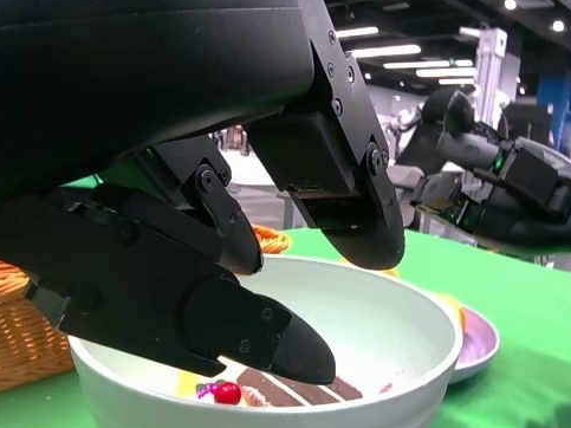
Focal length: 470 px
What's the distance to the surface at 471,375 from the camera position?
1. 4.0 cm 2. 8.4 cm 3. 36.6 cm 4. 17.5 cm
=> 3. 36.6 cm
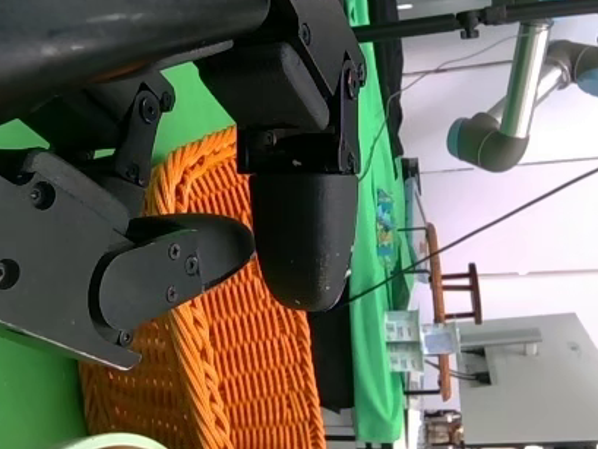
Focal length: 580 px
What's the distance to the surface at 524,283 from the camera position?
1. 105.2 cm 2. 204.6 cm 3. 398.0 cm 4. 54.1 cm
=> 2. 204.6 cm
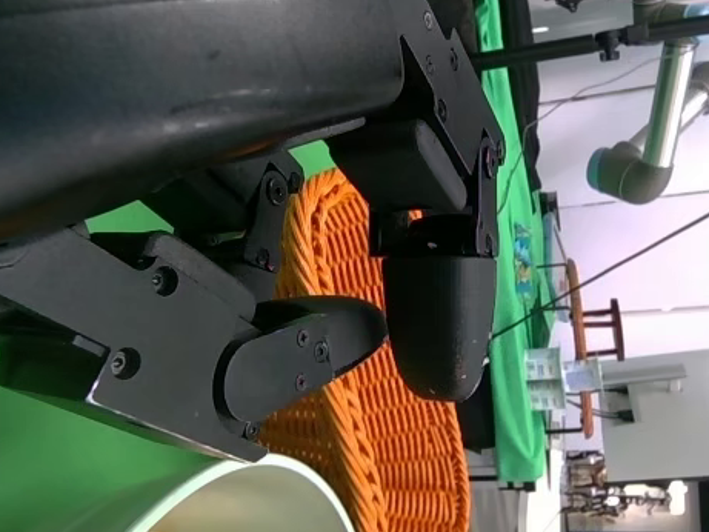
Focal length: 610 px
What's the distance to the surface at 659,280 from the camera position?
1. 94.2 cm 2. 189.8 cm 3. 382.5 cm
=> 2. 189.8 cm
